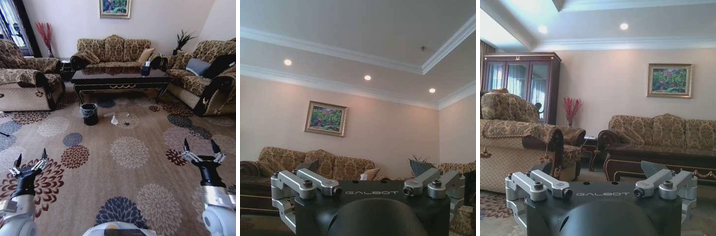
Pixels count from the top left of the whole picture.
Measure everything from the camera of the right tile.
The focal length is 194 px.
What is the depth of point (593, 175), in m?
2.74
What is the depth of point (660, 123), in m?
3.31
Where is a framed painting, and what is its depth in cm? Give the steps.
Pixel: (669, 80)
Endpoints: (648, 79), (692, 81)
Size in pixels = √((692 - 648)² + (81 - 79)²) = 44 px
True size ≈ 76.9 cm
Distance = focal length × true size / size in pixels = 194 × 76.9 / 44 = 339.1 cm
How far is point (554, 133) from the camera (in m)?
1.50
